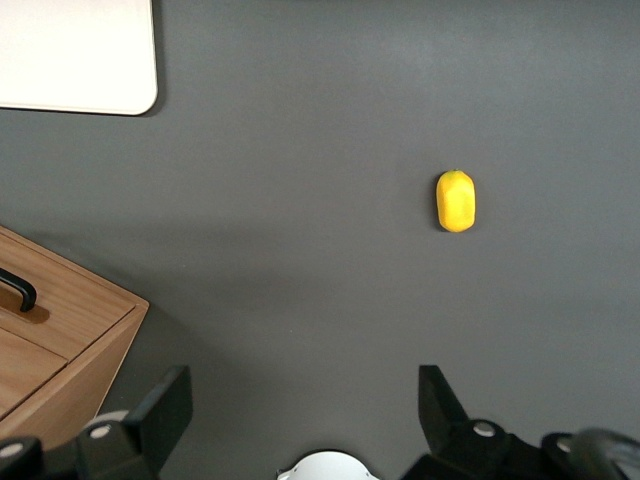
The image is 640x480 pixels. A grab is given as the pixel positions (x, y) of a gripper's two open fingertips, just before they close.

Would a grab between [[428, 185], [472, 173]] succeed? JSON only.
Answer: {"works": true}

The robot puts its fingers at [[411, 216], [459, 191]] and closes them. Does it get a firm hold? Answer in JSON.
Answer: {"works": false, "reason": "finger_hits_object"}

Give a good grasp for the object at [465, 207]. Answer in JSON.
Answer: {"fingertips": [[421, 192], [483, 207]]}

